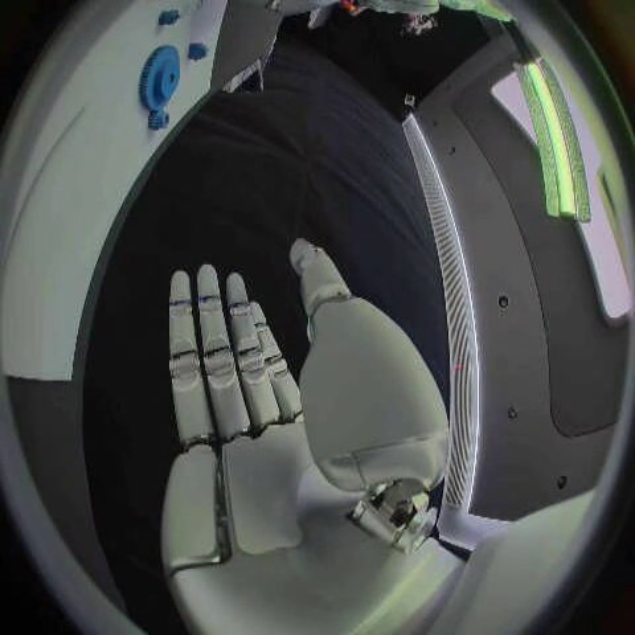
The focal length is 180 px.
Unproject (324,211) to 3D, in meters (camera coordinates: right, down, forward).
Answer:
(0.047, -0.355, 0.697)

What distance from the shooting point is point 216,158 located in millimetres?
493

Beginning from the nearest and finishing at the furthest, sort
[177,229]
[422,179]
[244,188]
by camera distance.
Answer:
[177,229] < [244,188] < [422,179]

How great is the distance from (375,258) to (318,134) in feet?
2.182

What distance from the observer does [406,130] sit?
68.89 inches

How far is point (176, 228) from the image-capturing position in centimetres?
40.2

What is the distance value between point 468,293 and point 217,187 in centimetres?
157.2

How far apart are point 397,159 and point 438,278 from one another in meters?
0.967

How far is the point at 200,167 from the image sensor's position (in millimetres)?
460

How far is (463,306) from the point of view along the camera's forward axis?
101.1cm

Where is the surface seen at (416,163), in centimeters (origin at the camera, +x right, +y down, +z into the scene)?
(116.6, -139.8, 153.6)

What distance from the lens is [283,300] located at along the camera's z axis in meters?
0.536

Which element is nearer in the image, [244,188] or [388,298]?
[244,188]

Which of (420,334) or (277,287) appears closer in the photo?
(277,287)

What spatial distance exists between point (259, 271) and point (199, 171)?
0.376m

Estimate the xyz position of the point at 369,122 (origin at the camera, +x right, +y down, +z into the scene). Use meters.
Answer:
(0.531, -1.472, 1.246)

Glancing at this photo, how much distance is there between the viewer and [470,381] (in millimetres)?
891

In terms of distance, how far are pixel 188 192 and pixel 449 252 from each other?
167.0cm

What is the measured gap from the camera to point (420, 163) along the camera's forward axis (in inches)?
59.40

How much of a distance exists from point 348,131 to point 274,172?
816mm

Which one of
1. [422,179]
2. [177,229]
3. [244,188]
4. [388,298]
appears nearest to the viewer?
[177,229]

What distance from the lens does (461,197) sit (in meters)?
1.175

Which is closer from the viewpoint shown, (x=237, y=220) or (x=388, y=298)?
(x=237, y=220)
